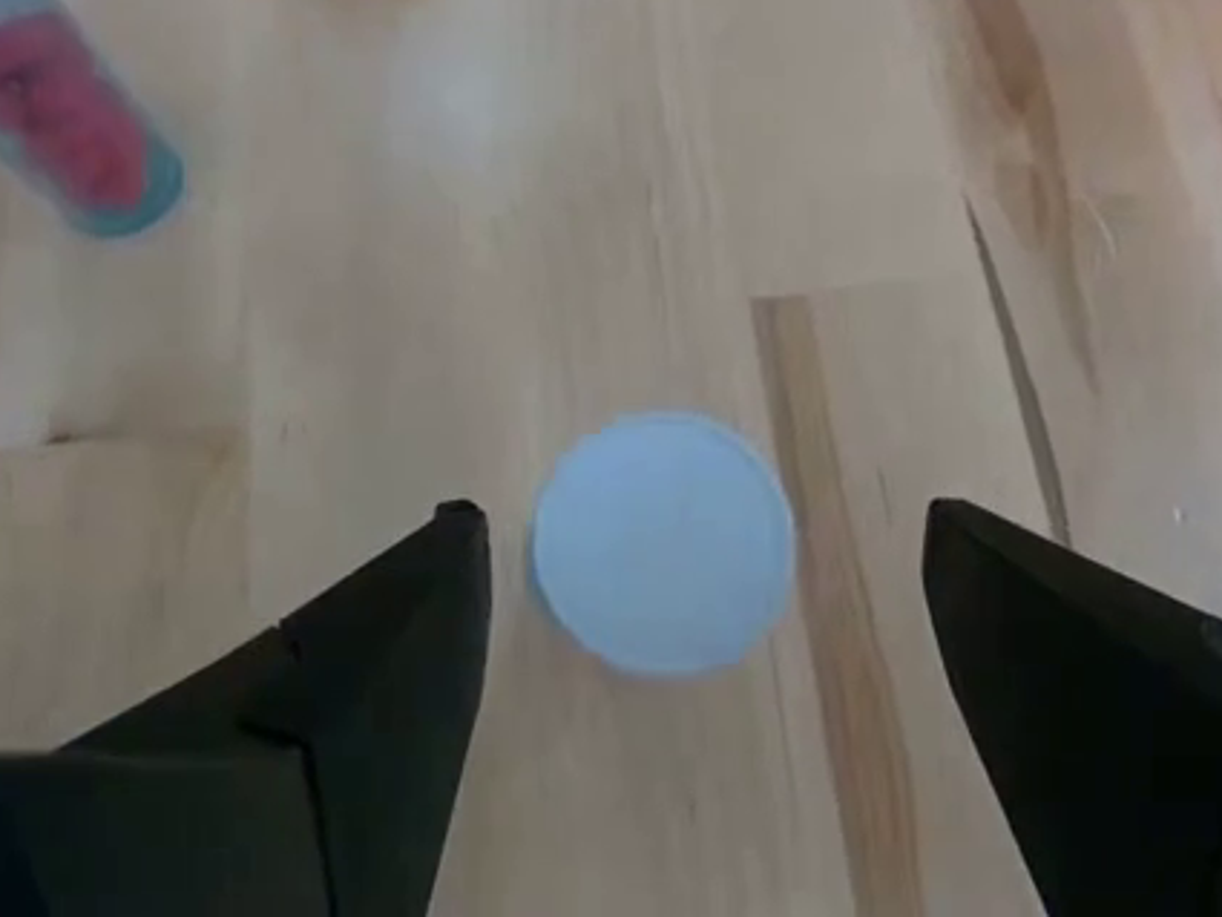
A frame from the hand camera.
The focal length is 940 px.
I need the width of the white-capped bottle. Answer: around 2.6 centimetres
